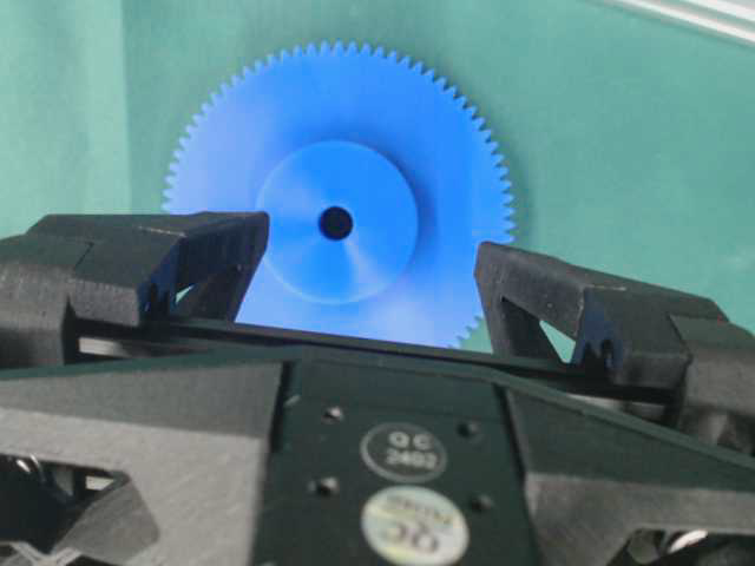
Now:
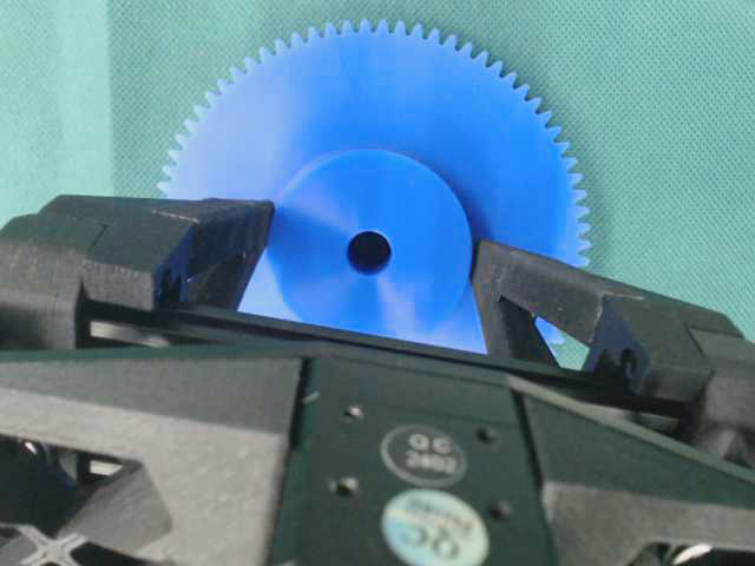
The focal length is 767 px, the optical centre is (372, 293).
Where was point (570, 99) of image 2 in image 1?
[492, 97]
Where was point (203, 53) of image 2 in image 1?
[200, 75]
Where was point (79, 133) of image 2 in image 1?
[101, 144]
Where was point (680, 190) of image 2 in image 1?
[585, 166]
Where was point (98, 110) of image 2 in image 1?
[116, 125]
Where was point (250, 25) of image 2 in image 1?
[237, 51]
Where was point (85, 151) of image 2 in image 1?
[106, 159]
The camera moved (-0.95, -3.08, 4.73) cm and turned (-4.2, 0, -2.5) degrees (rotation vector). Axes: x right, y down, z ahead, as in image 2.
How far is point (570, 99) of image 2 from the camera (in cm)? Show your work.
In image 1: (492, 97)
Lens distortion: small
With the camera's turn undone = (492, 97) rotated by (4.2, 0, 2.5) degrees = (504, 41)
Disparity in x = 504 - 570 = -66 px
Pixels from centre = 504 - 372 = 132 px
Depth = (focal length * move right - pixels from centre * move ahead) / disparity = (767 * (-0.95) - 132 * 4.73) / (-66) = (-728.65 - 624.36) / (-66) = -1353.01 / (-66) = 20.5 cm
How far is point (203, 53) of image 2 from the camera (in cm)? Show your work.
In image 1: (200, 75)
Lens distortion: small
With the camera's turn undone = (200, 75) rotated by (4.2, 0, 2.5) degrees = (207, 5)
Disparity in y = 5 - 53 = -48 px
Pixels from centre = 5 - 293 = -288 px
Depth = (focal length * move down - pixels from centre * move ahead) / disparity = (767 * (-3.08) - (-288) * 4.73) / (-48) = (-2362.36 - (-1362.24)) / (-48) = -1000.12 / (-48) = 20.8 cm
